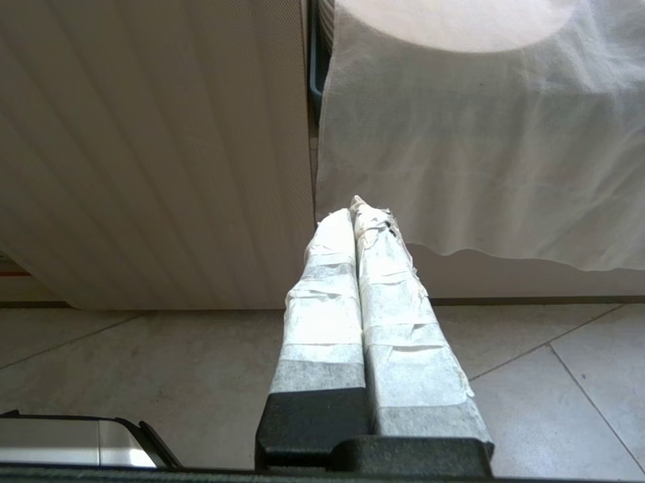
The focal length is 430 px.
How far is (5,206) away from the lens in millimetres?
448

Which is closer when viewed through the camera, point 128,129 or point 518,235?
point 128,129

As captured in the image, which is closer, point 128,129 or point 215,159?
point 128,129

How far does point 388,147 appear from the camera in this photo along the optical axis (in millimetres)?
384

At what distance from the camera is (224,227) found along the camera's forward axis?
479 millimetres

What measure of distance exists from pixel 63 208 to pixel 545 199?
50.4 cm

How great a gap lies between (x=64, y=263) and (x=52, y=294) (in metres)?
0.17

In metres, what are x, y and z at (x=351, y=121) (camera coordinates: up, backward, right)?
(0.102, -0.363, 0.024)

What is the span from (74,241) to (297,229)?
27.0cm

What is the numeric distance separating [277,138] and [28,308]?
0.64 metres

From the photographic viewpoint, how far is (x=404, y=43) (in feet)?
1.08

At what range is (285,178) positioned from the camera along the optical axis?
40.8cm

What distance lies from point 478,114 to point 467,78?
0.03 m

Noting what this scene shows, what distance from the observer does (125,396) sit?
65.4 centimetres

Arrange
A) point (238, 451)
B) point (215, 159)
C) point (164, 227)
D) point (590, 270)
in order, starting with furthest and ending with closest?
point (238, 451), point (590, 270), point (164, 227), point (215, 159)

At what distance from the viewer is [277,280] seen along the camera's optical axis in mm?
593

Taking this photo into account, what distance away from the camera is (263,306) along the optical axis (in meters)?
0.67

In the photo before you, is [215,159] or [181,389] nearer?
[215,159]

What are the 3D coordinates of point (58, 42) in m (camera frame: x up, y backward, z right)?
(0.134, -0.283, -0.178)

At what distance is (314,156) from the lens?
38.7 centimetres

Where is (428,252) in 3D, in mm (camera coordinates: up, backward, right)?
(-14, -533, 131)

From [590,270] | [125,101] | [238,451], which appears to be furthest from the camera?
[238,451]

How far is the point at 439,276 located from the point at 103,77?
466mm
